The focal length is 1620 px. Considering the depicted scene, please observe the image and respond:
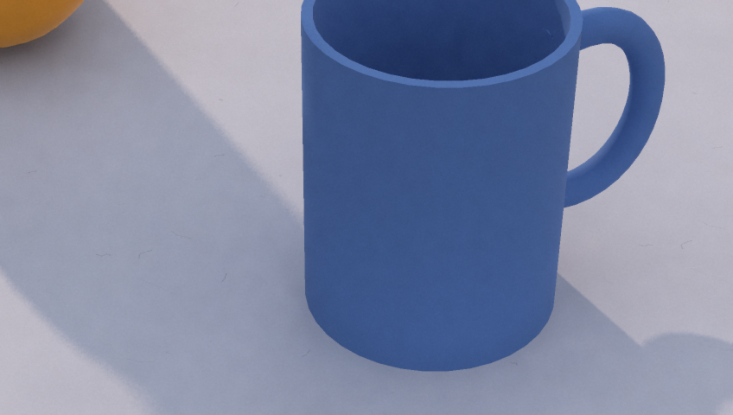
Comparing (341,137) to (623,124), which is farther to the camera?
(623,124)

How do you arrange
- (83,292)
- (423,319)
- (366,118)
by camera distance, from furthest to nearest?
(83,292) → (423,319) → (366,118)

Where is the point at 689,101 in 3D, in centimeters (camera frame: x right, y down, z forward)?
(10.9, -3.6, 54.6)

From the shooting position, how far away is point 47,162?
513mm

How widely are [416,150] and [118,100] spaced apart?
178mm

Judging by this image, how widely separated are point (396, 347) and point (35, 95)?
0.180 meters

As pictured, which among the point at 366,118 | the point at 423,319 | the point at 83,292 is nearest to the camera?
the point at 366,118

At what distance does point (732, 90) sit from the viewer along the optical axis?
552mm

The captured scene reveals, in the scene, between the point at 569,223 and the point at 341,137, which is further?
the point at 569,223

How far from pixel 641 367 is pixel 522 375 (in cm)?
3.3

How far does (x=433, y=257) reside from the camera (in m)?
0.413

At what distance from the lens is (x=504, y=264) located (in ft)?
1.377

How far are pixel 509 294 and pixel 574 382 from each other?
3.0cm

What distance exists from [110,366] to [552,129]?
13.5cm

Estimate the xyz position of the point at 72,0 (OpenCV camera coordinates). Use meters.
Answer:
(-0.100, -0.070, 0.551)

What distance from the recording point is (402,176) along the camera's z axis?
400mm

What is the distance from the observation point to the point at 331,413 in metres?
0.422

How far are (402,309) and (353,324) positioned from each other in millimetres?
18

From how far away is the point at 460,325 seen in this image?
427mm

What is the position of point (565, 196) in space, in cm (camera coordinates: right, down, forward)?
(5.7, -0.3, 46.2)

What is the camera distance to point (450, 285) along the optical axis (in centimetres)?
41.8

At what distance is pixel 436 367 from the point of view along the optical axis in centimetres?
43.5
